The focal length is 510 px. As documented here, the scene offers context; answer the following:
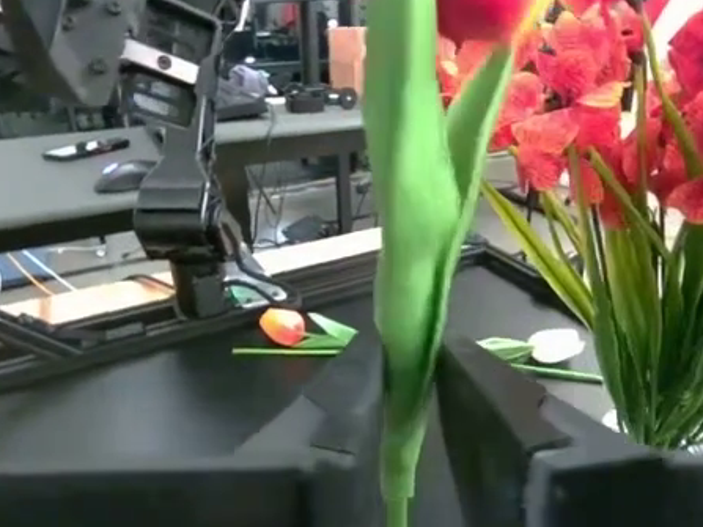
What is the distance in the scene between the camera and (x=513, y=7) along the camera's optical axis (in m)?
0.083

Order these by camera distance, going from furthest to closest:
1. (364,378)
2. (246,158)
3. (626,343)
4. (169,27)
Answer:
(246,158)
(169,27)
(626,343)
(364,378)

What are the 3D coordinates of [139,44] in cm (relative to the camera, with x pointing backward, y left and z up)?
(-24.2, 10.0, 10.3)

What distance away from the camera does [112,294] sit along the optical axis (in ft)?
2.095

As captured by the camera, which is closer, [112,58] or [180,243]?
[112,58]

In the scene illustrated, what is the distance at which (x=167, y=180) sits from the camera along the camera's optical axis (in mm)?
486

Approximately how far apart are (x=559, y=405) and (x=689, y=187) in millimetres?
108

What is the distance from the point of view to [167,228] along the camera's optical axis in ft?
1.584

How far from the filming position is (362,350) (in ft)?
0.303

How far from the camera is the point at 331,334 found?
54.7 cm

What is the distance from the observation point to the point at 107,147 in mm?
1075

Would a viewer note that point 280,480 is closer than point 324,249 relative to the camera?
Yes

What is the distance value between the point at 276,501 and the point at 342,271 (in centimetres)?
64.1

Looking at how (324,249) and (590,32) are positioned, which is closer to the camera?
(590,32)

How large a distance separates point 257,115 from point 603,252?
82.6 centimetres

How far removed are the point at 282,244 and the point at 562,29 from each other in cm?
268.5

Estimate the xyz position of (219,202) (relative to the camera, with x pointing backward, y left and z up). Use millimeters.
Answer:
(-513, 131, 61)

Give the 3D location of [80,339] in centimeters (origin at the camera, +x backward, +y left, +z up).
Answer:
(-51.6, 27.0, -7.5)

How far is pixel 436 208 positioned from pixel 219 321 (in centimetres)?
50.6

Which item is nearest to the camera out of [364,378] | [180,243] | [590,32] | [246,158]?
[364,378]

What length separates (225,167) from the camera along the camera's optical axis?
2.787 ft

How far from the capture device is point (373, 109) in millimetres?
81

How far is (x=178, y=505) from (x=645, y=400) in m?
0.210
